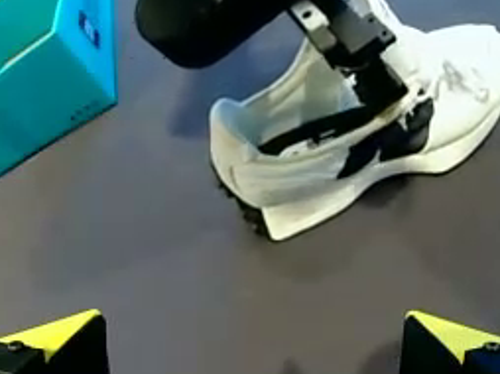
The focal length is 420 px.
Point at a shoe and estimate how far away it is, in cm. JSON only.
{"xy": [323, 156], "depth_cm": 29.3}
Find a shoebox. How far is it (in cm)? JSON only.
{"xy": [30, 71], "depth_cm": 45.6}
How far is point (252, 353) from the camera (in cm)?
30.4
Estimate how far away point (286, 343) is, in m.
0.30
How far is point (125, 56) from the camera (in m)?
0.60
